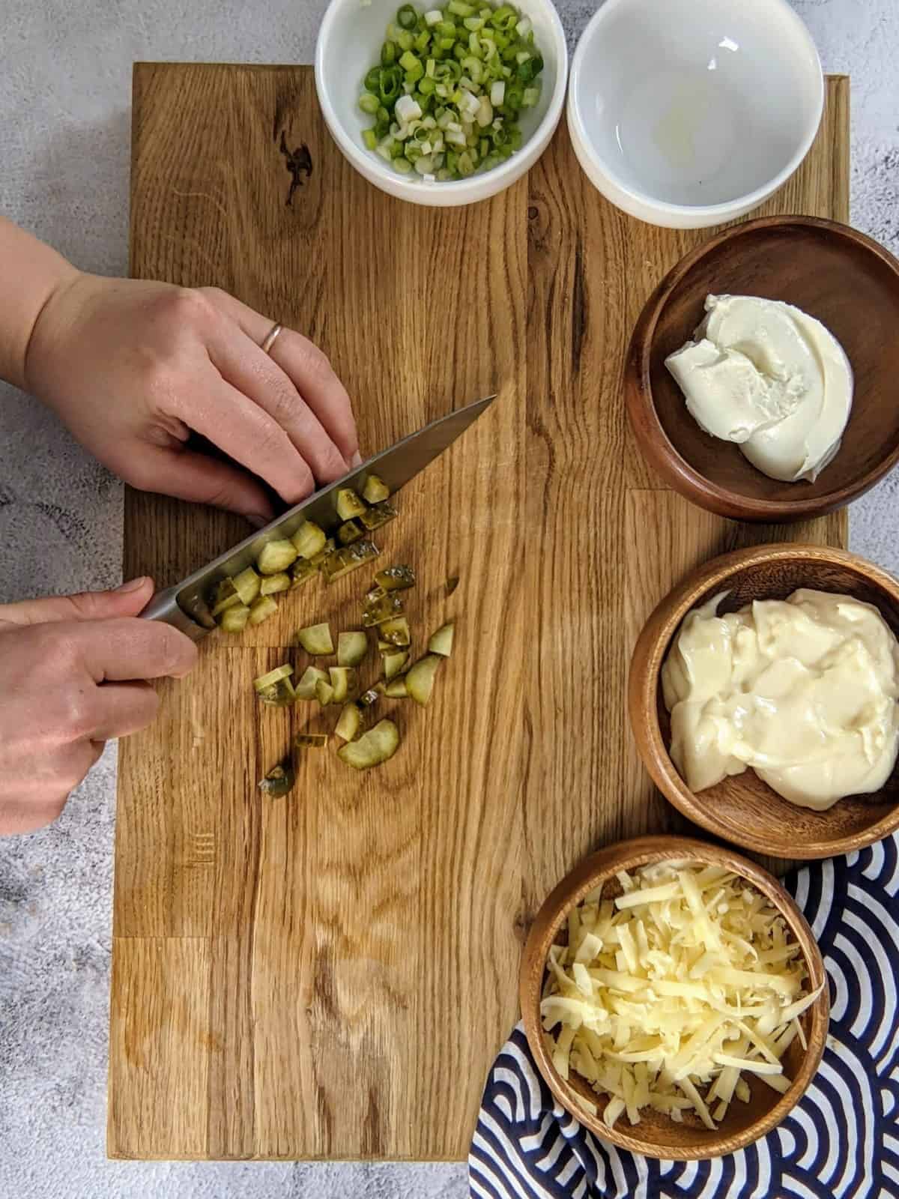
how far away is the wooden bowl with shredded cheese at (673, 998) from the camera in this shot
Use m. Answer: Around 0.637m.
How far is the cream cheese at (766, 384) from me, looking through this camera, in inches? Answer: Around 24.8in.
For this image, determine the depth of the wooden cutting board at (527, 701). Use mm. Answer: Around 673mm.
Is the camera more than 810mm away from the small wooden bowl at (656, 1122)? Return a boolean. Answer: False
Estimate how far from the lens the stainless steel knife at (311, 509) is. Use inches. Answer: Around 25.5in.
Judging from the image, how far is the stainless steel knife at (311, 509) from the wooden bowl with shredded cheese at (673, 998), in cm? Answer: Around 24.4cm.
